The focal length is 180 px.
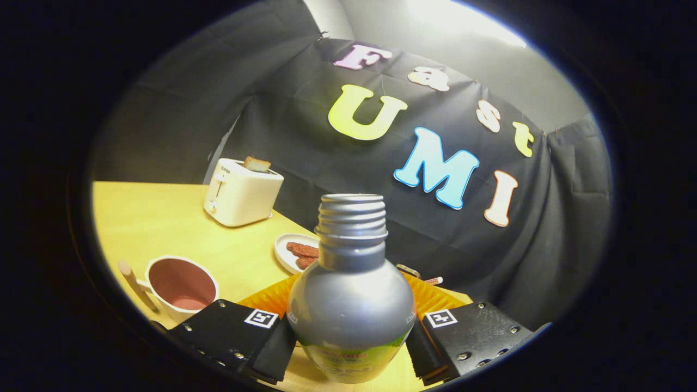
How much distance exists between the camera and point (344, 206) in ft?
0.249

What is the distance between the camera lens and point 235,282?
0.695 ft

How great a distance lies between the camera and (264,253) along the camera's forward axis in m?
0.334

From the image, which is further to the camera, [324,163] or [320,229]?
[324,163]

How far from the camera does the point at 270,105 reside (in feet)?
2.321

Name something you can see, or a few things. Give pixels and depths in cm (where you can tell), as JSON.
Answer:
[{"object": "white cup", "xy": [182, 286]}, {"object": "orange fluted coaster", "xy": [433, 296]}, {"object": "yellow counter", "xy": [163, 218]}, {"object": "silver bottle", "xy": [351, 305], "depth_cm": 6.4}]

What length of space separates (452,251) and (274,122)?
3.385 ft

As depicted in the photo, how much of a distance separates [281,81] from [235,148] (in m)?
0.501

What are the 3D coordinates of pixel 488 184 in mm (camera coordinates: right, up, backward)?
(599, 97, -623)

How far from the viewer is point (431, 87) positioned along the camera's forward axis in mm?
643

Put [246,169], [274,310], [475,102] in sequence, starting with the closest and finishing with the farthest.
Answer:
[274,310]
[246,169]
[475,102]

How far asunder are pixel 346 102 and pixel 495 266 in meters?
1.134

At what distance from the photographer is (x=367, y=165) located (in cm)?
66.6

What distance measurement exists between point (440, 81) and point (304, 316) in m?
1.103

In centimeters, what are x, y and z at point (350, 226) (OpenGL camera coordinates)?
(-0.1, -1.1, -7.5)

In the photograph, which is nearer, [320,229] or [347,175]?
[320,229]

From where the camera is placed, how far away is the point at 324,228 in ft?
0.260

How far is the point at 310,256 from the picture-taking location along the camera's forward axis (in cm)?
36.1
